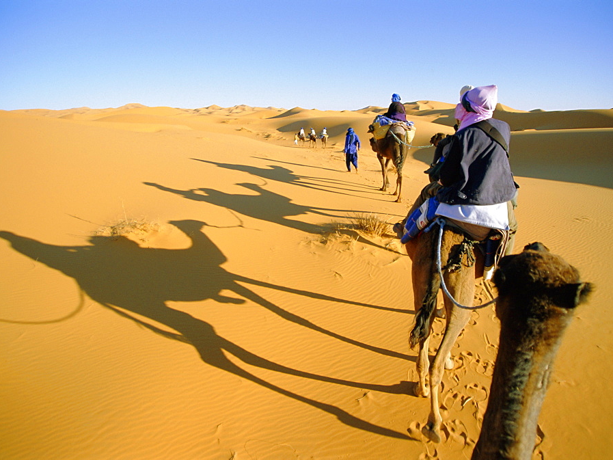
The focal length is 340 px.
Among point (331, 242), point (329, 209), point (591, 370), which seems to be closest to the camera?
point (591, 370)

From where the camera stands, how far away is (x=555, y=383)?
3.65m

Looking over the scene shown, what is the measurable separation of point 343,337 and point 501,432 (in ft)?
10.2

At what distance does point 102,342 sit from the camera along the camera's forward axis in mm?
4151

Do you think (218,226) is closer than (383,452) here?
No

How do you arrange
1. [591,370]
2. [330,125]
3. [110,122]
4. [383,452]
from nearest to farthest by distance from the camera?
[383,452] → [591,370] → [110,122] → [330,125]

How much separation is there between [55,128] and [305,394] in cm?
1673

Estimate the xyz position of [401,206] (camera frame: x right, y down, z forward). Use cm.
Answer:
(268, -66, 944)

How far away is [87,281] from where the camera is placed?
5.30 m

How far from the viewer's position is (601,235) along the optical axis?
26.5 ft

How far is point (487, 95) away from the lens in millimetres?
2775

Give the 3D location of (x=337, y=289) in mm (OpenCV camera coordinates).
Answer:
(515, 973, 5494)

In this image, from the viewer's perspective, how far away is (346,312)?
16.4 ft

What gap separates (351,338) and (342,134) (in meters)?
38.3

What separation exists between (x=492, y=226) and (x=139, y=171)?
10.8 meters

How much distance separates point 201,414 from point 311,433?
109 centimetres

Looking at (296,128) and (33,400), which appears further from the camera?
(296,128)

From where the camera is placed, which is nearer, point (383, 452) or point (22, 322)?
point (383, 452)

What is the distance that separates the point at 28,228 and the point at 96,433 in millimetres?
5582

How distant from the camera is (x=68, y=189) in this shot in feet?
28.9

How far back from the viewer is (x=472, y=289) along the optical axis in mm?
2916

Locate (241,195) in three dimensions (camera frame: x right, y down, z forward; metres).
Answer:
(-1.86, -0.98, 9.68)

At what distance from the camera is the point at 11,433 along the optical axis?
3.04 m
